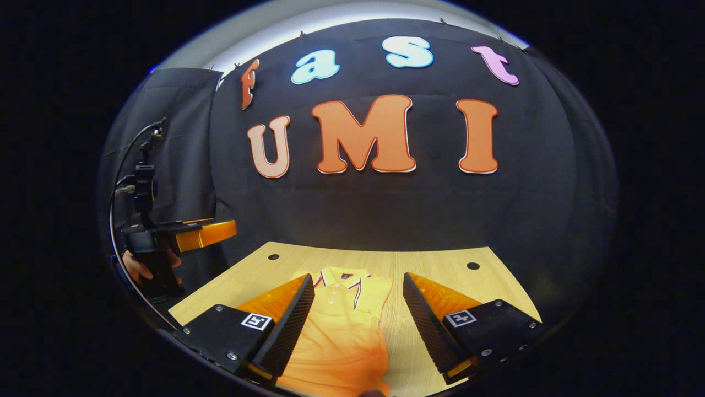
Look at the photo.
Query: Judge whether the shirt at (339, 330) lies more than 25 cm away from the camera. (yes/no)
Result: Yes
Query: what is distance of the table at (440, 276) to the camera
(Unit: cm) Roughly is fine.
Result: 48
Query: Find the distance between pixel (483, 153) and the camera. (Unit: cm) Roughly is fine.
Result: 47
